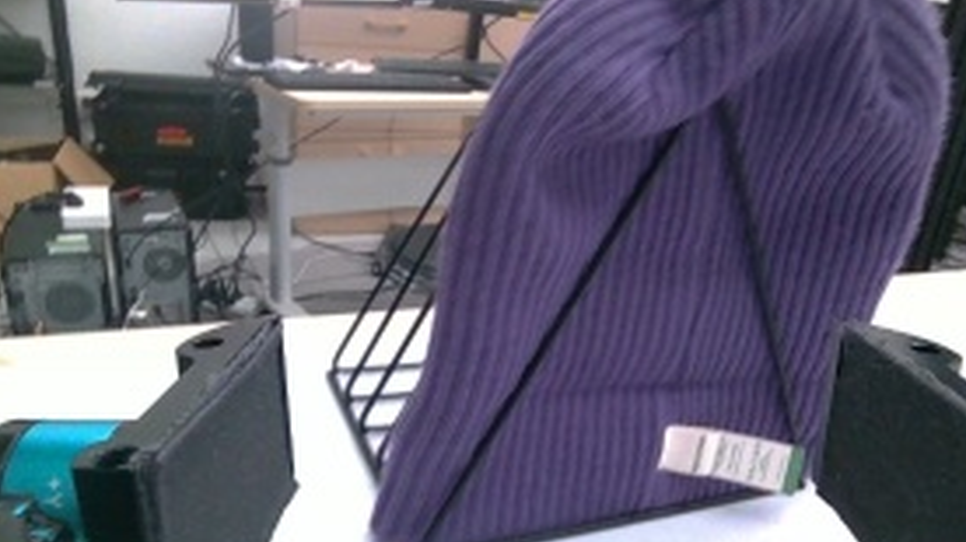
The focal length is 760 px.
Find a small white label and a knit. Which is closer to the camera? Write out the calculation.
Small white label: at (705, 452), depth ≈ 31.9 cm
Knit: at (761, 22), depth ≈ 22.3 cm
Compare the depths: 22.3 < 31.9
Closer: knit
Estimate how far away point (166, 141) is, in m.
2.689
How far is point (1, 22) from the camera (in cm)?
268.9
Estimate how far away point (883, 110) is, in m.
0.253
